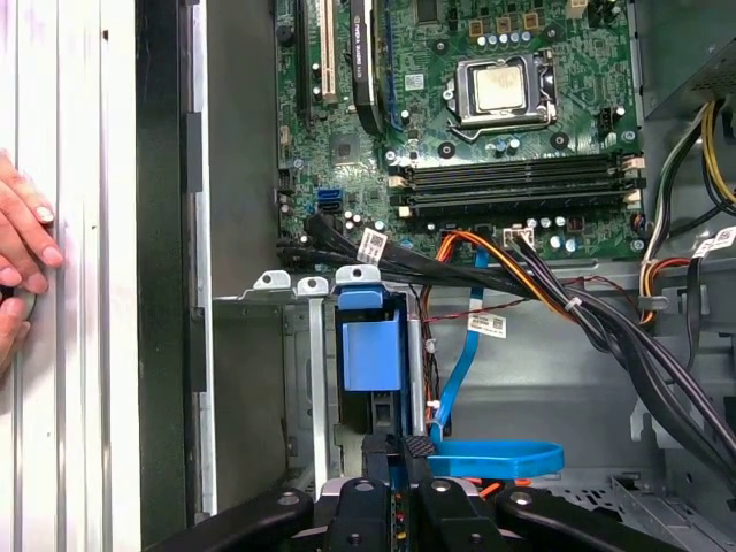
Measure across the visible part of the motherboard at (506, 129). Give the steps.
True size ≈ 24.6 cm
Opposite edges: (280, 129), (638, 129)
Size in pixels = 638 − 280 = 358 px
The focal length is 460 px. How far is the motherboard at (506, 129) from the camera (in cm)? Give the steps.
Distance = focal length × true size ÷ size in pixels = 460 × 24.6 ÷ 358 = 31.6 cm
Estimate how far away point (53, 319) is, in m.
0.37
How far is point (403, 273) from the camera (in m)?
0.25
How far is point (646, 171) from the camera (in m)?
0.30
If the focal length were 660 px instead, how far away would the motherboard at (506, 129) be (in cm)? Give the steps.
Distance = focal length × true size ÷ size in pixels = 660 × 24.6 ÷ 358 = 45.4 cm
